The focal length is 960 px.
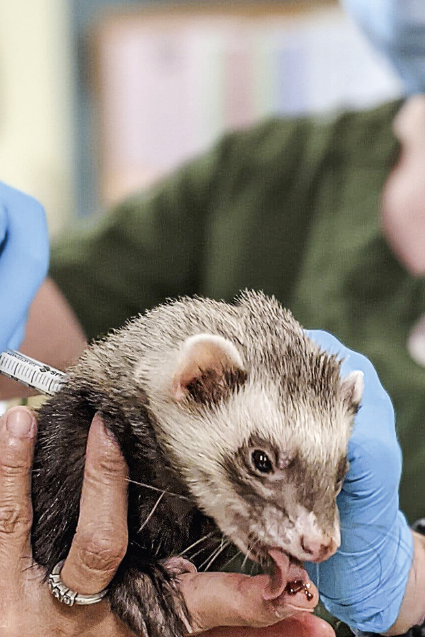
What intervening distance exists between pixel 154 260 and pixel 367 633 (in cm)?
60

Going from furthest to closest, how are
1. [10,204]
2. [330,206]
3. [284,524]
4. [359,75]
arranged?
[359,75] > [330,206] > [10,204] > [284,524]

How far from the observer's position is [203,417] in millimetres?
642

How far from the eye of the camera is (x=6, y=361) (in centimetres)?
71

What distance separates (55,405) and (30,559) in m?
0.11

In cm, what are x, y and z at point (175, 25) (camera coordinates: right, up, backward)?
(-8, 63, -209)

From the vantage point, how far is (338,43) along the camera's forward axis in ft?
6.53

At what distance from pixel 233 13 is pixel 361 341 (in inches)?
54.0

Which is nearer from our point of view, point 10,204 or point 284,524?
point 284,524

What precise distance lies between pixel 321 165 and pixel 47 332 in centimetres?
41

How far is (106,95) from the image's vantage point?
2.14 metres

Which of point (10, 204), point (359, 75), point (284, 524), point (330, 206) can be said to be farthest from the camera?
point (359, 75)

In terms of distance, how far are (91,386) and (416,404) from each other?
0.30 meters

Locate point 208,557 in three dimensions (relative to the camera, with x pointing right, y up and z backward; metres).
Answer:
(0.00, -0.16, -0.63)

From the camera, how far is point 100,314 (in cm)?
99

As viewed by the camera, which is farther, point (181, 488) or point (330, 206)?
point (330, 206)

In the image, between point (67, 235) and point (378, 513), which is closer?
point (378, 513)

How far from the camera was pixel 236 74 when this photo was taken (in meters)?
2.06

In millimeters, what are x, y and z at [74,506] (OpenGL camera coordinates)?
(-88, -120, -614)

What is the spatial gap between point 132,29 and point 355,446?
1683mm

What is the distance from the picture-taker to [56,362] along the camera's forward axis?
72 centimetres

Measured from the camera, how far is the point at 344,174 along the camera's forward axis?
1.07 meters

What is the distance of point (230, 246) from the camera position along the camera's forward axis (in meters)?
1.04
